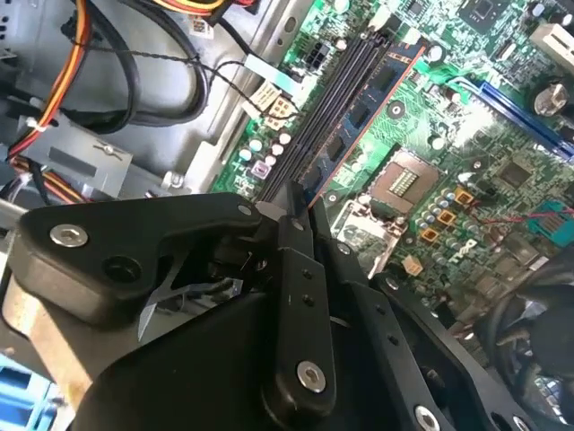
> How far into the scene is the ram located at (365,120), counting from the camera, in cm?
Roughly 14 centimeters.
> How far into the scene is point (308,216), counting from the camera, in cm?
Roughly 14 centimeters.
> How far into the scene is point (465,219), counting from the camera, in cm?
Roughly 27 centimeters.
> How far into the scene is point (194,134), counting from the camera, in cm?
Roughly 25 centimeters.
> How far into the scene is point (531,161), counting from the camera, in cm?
Roughly 25 centimeters.
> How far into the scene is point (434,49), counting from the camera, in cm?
Roughly 21 centimeters.
